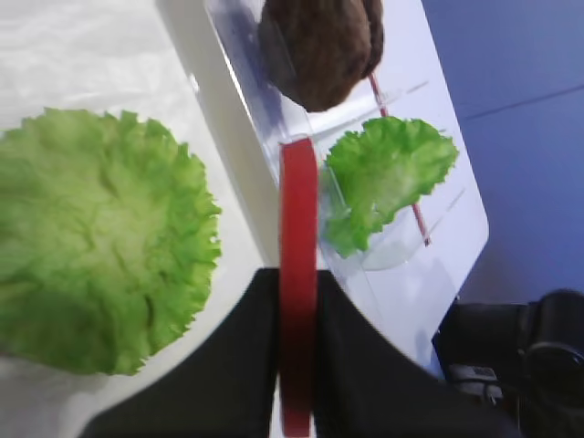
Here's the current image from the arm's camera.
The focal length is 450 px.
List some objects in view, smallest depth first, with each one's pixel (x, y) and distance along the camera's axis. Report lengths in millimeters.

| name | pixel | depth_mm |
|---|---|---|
| green lettuce | [109, 245] | 198 |
| brown meat patty | [315, 52] | 284 |
| green lettuce | [383, 169] | 323 |
| clear plastic container | [276, 120] | 325 |
| white tray | [407, 302] | 434 |

